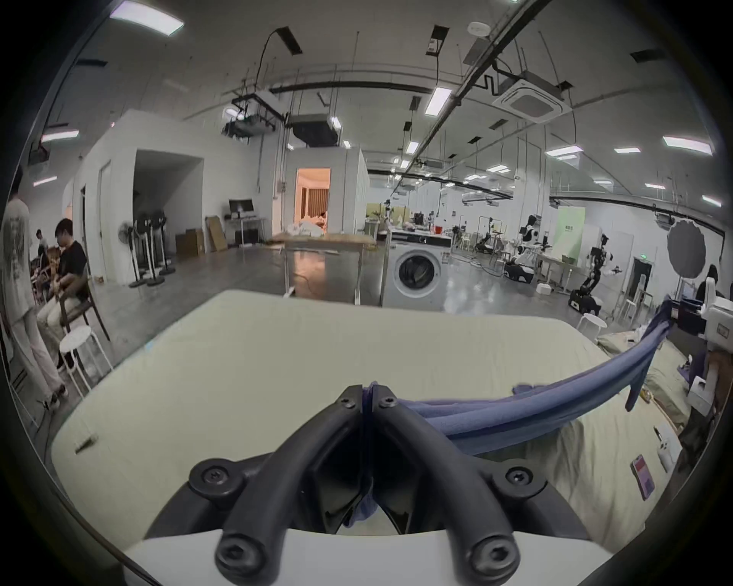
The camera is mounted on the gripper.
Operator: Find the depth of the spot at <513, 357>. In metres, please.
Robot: 0.65 metres
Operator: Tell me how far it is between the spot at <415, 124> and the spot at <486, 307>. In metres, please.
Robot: 8.05 metres
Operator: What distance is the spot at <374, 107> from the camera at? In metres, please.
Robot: 6.04 metres
